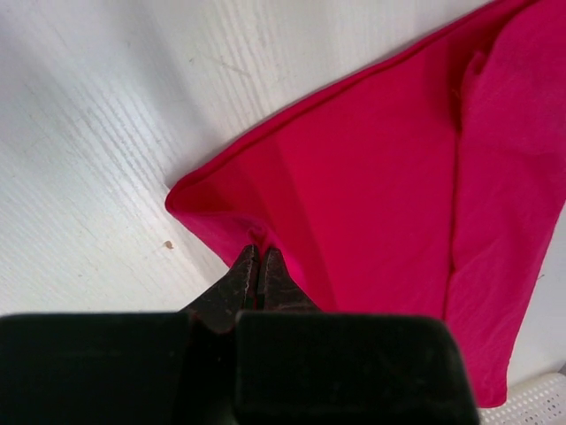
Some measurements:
Camera distance of the point at 72,241?

18.8 cm

In three-dimensional space, how far apart are the point at 72,241 and the point at 100,173?

4.7 cm

From the camera's viewpoint, is the point at 104,192 closer in than the point at 475,340? Yes or no?

yes

How far from the camera would you say the point at 242,150 is?

18.3 cm

Please verify whether the lens is less than 1 cm from the point at 17,336. Yes or no?

no

Work out how far the point at 100,173 is from the camera's viewpoint.

16.9 cm

For the log: distance between the point at 17,336 and the point at 104,192?

15.8 cm

